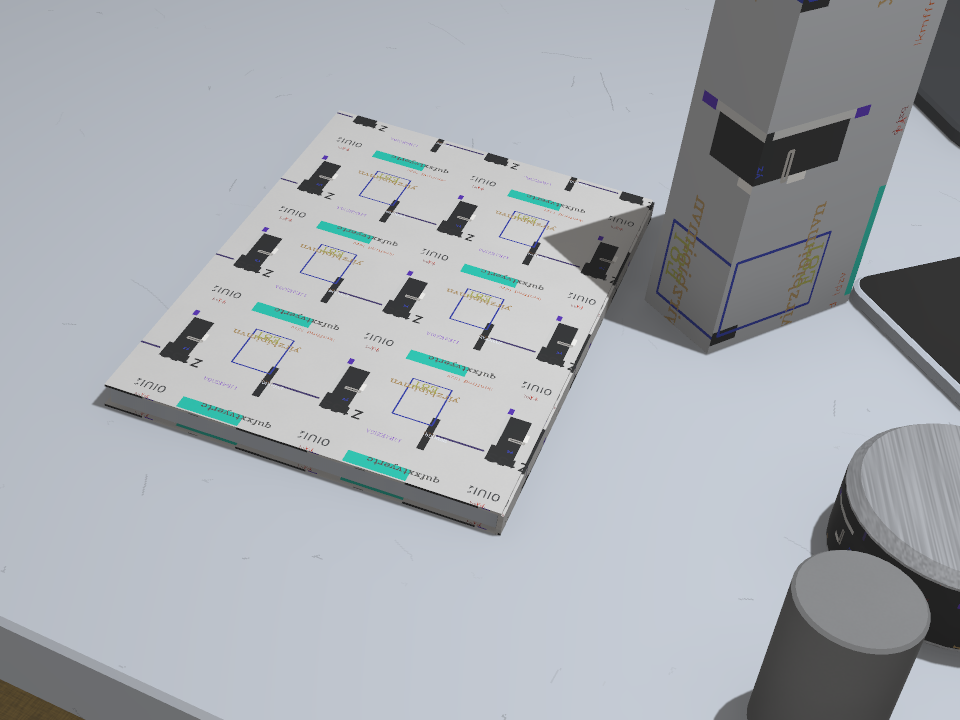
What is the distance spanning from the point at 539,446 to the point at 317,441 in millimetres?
81

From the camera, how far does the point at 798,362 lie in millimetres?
670

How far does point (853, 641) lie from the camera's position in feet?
1.541

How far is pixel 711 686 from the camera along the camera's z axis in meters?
0.529

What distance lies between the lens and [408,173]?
0.724 meters

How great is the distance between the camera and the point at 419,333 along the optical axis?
636 mm

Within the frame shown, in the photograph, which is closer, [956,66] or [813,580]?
[813,580]

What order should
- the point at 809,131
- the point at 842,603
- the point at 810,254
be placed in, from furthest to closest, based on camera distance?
the point at 810,254 > the point at 809,131 > the point at 842,603

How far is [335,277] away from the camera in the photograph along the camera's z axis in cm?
65.8

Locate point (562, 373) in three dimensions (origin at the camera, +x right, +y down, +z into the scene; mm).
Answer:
(31, 5, 628)

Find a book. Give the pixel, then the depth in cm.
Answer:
[394,319], 64.1 cm

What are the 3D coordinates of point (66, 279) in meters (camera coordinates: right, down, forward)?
(-0.162, -0.032, 0.651)

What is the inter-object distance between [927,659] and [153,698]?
0.252 m

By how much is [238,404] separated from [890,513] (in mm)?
229

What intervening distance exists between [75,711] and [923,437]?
30.3 cm

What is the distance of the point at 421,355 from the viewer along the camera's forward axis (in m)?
0.626

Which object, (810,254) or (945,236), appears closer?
(810,254)

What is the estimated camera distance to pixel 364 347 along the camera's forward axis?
625mm
